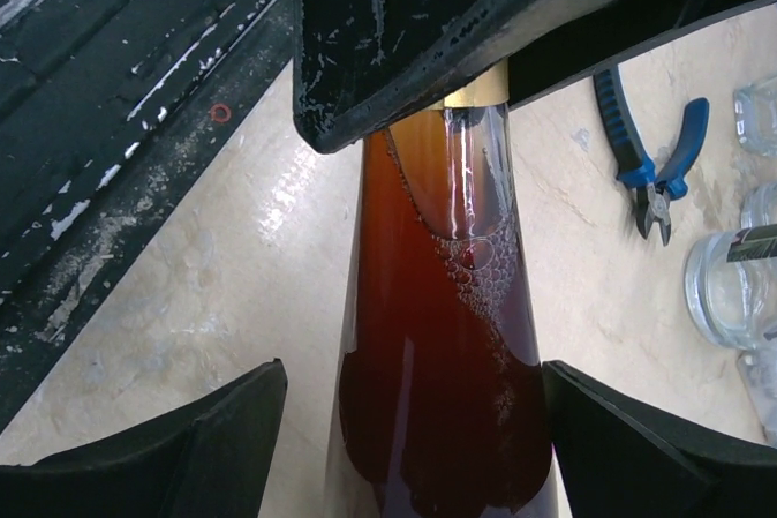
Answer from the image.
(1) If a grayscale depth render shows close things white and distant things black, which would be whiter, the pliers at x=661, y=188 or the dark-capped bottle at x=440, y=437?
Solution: The dark-capped bottle.
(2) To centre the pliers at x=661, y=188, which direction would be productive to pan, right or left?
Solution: Right.
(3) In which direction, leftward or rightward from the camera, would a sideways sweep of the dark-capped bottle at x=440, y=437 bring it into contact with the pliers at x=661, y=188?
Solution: Rightward.
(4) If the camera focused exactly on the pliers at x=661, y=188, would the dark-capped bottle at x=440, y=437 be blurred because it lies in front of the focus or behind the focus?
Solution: In front of the focus.
